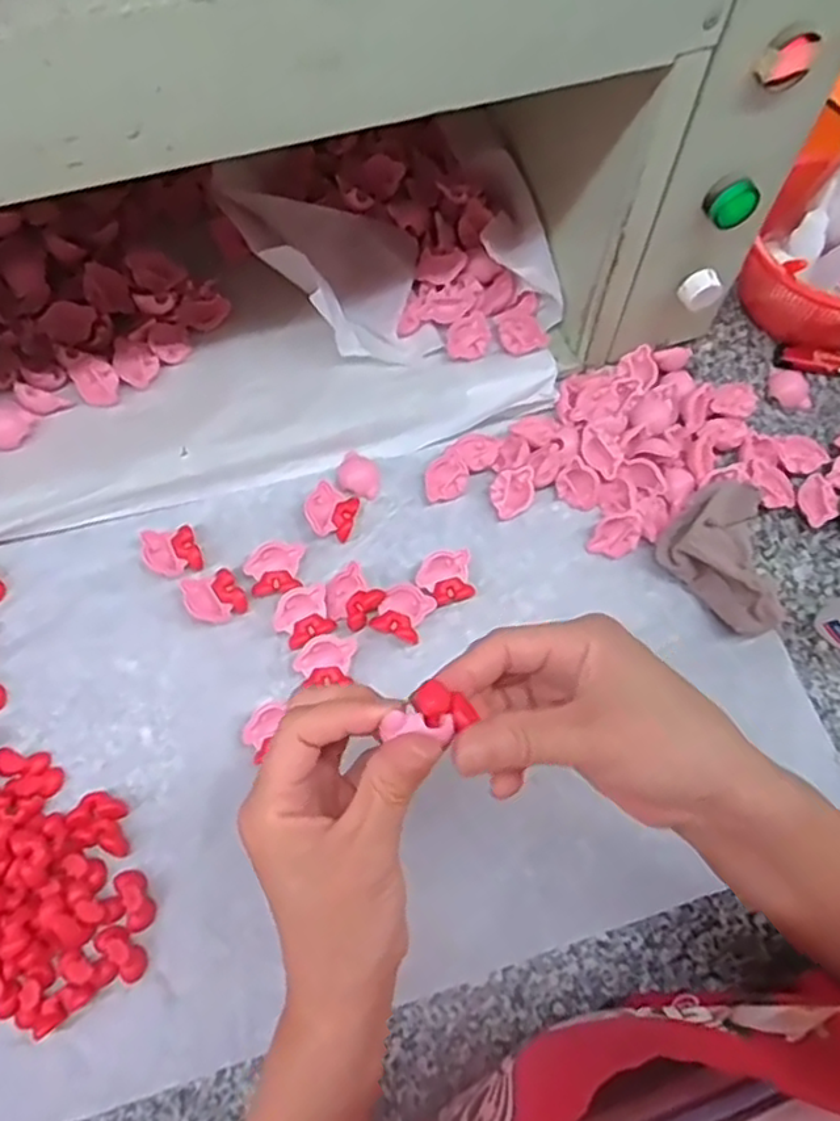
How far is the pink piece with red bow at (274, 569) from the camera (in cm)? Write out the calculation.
Edges: (242, 569), (298, 569)
True span ~ 3.6 cm
Span in the image = 298 - 242 = 56 px
Focal length ~ 760 px
Depth = focal length * true span / span in the image = 760 * 3.6 / 56 = 48.9 cm
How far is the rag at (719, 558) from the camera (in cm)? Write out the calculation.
Edges: (719, 479), (752, 637)
True span ~ 10.2 cm
Span in the image = sqrt((752 - 719)**2 + (637 - 479)**2) = 161 px
Depth = focal length * true span / span in the image = 760 * 10.2 / 161 = 48.1 cm
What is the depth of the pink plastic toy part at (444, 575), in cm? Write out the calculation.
Edges: (417, 586), (473, 586)
True span ~ 3.7 cm
Span in the image = 473 - 417 = 56 px
Depth = focal length * true span / span in the image = 760 * 3.7 / 56 = 50.2 cm
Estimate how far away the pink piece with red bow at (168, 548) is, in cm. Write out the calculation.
Edges: (142, 556), (200, 548)
True span ~ 3.8 cm
Span in the image = sqrt((200 - 142)**2 + (556 - 548)**2) = 59 px
Depth = focal length * true span / span in the image = 760 * 3.8 / 59 = 48.9 cm
